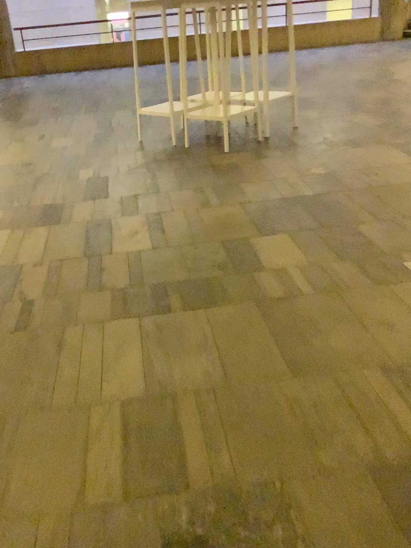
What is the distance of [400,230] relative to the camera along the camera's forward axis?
3.24 metres

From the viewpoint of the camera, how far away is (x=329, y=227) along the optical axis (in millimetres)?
3350

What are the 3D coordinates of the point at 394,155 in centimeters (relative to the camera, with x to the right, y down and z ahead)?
(141, -88, 459)

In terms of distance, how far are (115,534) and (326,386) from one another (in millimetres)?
855

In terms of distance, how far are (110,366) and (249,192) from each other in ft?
7.03

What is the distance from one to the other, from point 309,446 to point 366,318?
806 millimetres

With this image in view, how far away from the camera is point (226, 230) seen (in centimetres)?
342

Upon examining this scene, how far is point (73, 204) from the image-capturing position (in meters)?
4.08

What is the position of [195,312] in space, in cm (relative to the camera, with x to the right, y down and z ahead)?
(-4, 16, 253)

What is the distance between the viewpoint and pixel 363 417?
5.99 feet

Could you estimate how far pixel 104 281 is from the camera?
2894 mm

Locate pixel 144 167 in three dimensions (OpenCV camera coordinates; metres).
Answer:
(-0.49, -0.85, 4.83)

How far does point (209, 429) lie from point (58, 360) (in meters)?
0.73

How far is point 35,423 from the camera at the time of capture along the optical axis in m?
1.90

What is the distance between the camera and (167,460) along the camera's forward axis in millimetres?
1703

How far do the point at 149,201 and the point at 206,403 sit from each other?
2.28 m

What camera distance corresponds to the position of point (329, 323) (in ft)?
7.75

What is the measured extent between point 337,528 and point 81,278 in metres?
1.86
